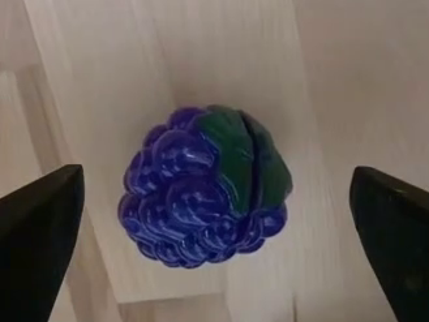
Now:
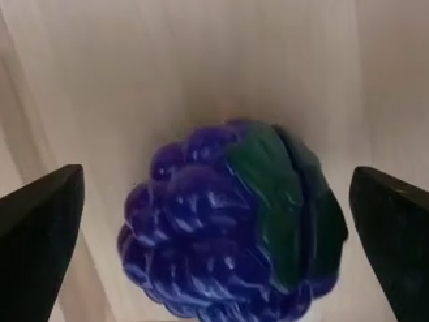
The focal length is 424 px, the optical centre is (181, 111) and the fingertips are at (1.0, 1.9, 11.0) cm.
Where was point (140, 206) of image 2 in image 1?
[134, 167]
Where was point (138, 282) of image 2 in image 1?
[133, 233]
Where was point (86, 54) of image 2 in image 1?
[97, 65]
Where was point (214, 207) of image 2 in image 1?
[188, 158]
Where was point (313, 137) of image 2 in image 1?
[274, 126]
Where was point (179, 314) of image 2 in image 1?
[165, 260]
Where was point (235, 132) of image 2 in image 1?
[206, 110]
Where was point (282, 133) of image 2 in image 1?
[243, 114]
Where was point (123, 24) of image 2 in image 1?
[125, 41]
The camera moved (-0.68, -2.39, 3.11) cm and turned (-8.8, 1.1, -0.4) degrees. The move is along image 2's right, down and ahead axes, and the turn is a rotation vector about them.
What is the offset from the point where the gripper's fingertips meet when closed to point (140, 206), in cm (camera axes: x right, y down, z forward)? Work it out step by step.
Match in image 1: (134, 167)
Lens distortion: small
Without the rotation = (134, 167) rotated by (8.8, -1.1, 0.4) degrees = (126, 101)
Parallax in y = 101 - 206 = -105 px
Pixels from centre = 101 - 111 = -10 px
Depth = (focal length × move down - pixels from centre × move ahead) / parallax = (424 × (-2.39) - (-10) × 3.11) / (-105) = (-1013.36 - (-31.1)) / (-105) = -982.26 / (-105) = 9.4 cm
Right of the camera = (x - centre x) × depth / focal length = (140 - 181) × 9.4 / 424 = -0.9 cm
Down from the camera = (y - centre y) × depth / focal length = (206 - 111) × 9.4 / 424 = 2.1 cm
From the fingertips = (right, down, depth) - fingertips = (-0.9, 2.1, 9.4) - (1.0, 1.9, 11.0) = (-1.9, 0.2, -1.6) cm
If I closed now, would that point be between the fingertips? yes
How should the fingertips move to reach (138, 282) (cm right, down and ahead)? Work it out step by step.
Match in image 1: (133, 233)
Lens distortion: small
Without the rotation = (133, 233) rotated by (8.8, -1.1, 0.4) degrees = (126, 165)
Parallax in y = 165 - 282 = -117 px
Pixels from centre = 165 - 111 = 54 px
Depth = (focal length × move down - pixels from centre × move ahead) / parallax = (424 × (-2.39) - 54 × 3.11) / (-117) = (-1013.36 - 167.94) / (-117) = -1181.3 / (-117) = 10.1 cm
Right of the camera = (x - centre x) × depth / focal length = (138 - 181) × 10.1 / 424 = -1.0 cm
Down from the camera = (y - centre y) × depth / focal length = (282 - 111) × 10.1 / 424 = 4.1 cm
From the fingertips = (right, down, depth) - fingertips = (-1.0, 4.1, 10.1) - (1.0, 1.9, 11.0) = (-2.0, 2.2, -0.9) cm
If I closed now, would that point be between the fingertips? maybe
